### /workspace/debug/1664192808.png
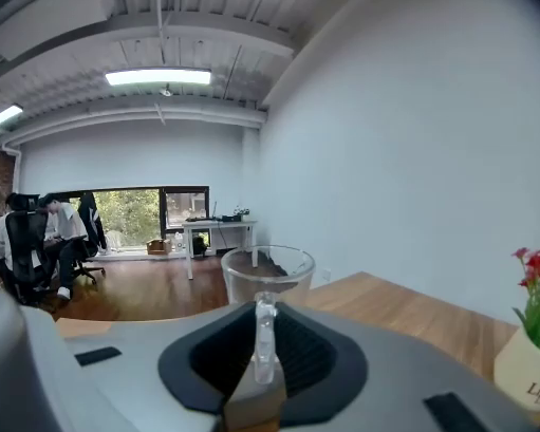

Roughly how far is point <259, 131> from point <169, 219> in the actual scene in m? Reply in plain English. The actual distance between point <259, 131> and point <169, 219> is close to 2.57 m.
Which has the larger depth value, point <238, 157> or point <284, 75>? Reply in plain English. Measured from the camera, the farther of point <238, 157> and point <284, 75> is point <238, 157>.
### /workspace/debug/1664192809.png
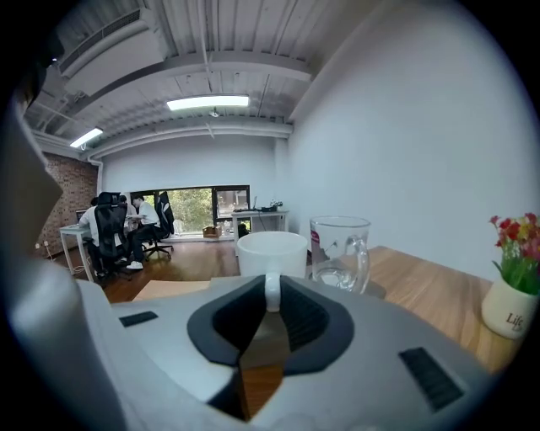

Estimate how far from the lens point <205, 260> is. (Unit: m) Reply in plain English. The picture puts point <205, 260> at a depth of 2.02 m.
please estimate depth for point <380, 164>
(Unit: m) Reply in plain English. As far as I can tell, point <380, 164> is 0.81 m from the camera.
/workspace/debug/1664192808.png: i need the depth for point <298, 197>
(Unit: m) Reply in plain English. From the lens, point <298, 197> is about 1.76 m away.
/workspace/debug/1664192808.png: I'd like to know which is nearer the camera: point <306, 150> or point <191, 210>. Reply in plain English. Of point <306, 150> and point <191, 210>, the camera is closer to point <306, 150>.
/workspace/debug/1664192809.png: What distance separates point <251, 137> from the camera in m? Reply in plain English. The camera is separated from point <251, 137> by 3.17 m.
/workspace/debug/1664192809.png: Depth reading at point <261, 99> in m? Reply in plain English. The camera sees point <261, 99> at a depth of 2.14 m.
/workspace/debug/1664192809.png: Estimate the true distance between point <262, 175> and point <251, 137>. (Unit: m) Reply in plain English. Point <262, 175> and point <251, 137> are 1.11 m apart.
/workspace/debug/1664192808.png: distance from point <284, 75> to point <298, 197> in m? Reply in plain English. The direct distance between point <284, 75> and point <298, 197> works out to 1.60 m.
